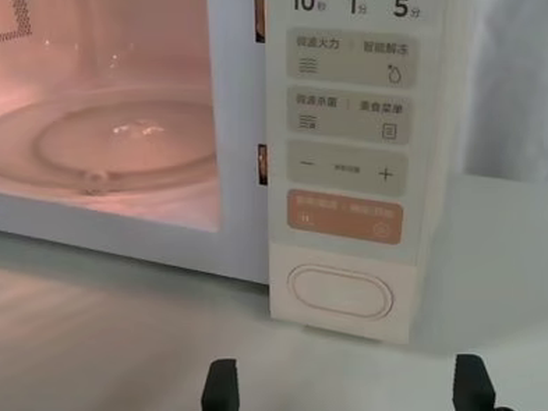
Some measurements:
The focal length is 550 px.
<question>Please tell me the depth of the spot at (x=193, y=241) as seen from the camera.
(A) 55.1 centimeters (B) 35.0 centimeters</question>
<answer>(B) 35.0 centimeters</answer>
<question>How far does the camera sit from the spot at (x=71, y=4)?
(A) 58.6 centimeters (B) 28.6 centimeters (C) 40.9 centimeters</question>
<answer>(A) 58.6 centimeters</answer>
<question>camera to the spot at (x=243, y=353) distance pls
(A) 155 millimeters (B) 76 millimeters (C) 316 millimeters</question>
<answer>(C) 316 millimeters</answer>
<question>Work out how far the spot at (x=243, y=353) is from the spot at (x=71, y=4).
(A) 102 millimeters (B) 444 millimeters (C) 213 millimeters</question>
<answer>(B) 444 millimeters</answer>
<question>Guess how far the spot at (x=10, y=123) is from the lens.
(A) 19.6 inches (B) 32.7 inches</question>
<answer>(A) 19.6 inches</answer>
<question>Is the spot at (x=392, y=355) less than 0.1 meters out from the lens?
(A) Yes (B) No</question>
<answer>(B) No</answer>
